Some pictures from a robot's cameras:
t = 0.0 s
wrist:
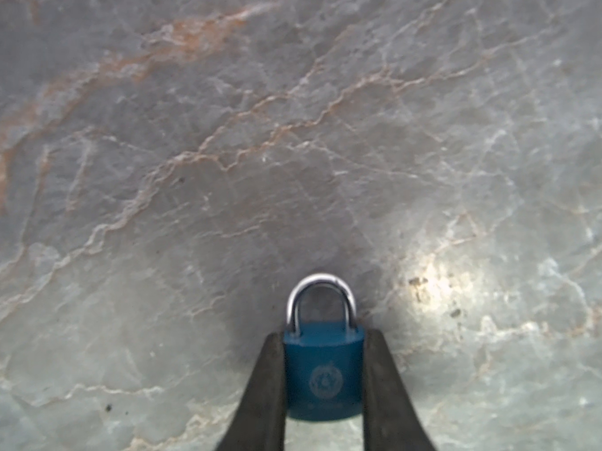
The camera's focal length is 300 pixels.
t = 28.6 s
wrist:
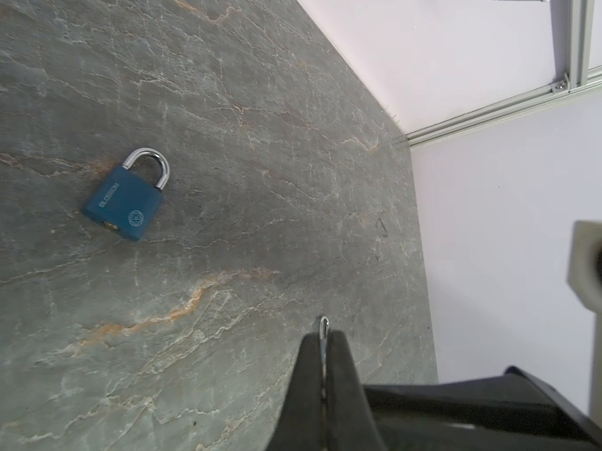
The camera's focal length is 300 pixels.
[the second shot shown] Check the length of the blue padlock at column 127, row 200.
6.4 cm

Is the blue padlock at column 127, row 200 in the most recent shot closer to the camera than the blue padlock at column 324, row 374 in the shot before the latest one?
no

